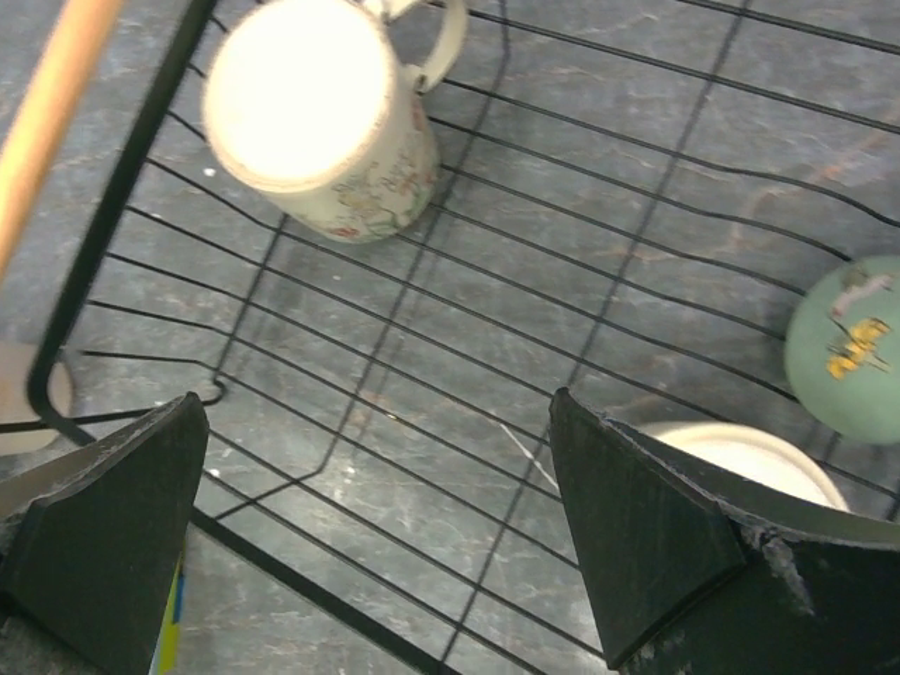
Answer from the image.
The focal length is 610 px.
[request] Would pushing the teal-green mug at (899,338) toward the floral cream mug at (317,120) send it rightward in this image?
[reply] No.
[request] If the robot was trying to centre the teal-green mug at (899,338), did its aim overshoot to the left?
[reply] Yes.
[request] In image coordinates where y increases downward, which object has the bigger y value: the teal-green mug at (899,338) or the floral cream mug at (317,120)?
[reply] The teal-green mug.
